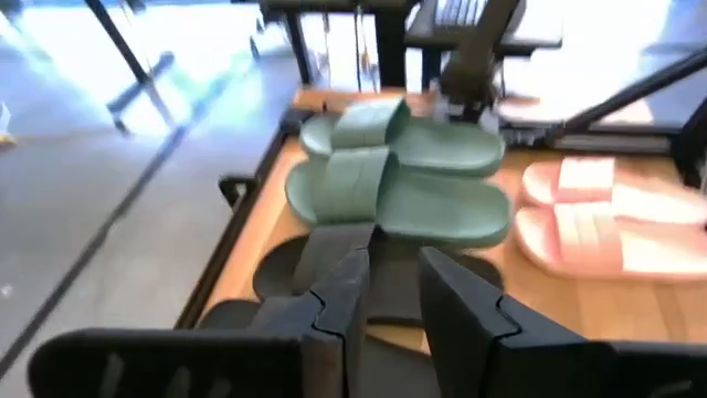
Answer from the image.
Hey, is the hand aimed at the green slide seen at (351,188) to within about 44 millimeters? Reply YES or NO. NO
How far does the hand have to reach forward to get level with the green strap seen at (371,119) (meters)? 0.352 meters
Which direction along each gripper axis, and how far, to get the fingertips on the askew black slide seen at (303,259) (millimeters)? left by 60 millimeters / down by 104 millimeters / forward by 193 millimeters
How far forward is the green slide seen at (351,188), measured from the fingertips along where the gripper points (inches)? 10.4 inches
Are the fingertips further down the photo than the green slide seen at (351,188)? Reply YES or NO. YES
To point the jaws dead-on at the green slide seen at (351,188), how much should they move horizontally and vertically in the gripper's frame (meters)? left by 0.016 meters / down by 0.058 meters
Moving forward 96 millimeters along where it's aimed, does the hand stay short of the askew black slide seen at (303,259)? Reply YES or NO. YES
